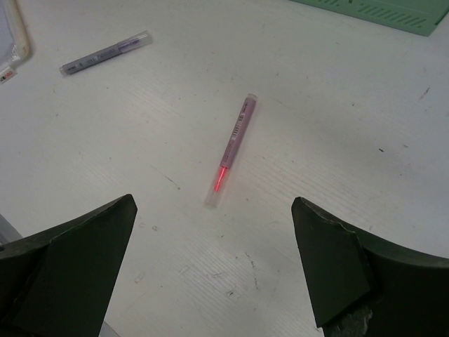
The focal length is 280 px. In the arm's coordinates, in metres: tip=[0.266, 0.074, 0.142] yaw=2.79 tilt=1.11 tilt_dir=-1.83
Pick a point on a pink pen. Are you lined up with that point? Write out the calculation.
Pink pen: at (248, 107)
Spot straight below the gripper: (239, 216)
Error right in the picture: about 0.010 m
Error up in the picture: about 0.109 m
Picture right, in the arm's axes = (cos(yaw), sin(yaw)) = (cos(2.79), sin(2.79)) = (-0.939, 0.344)
Picture up, in the arm's axes = (-sin(yaw), cos(yaw)) = (-0.344, -0.939)
Move = error right * picture right + error up * picture up = 0.010 * (-0.939, 0.344) + 0.109 * (-0.344, -0.939) = (-0.047, -0.099) m
Goal = tip + move = (0.266, 0.074) + (-0.047, -0.099) = (0.219, -0.025) m
Length of the move = sqrt((-0.047)^2 + (-0.099)^2) = 0.110 m
Lined up (within 0.02 m)? 0.110 >= 0.02, so no
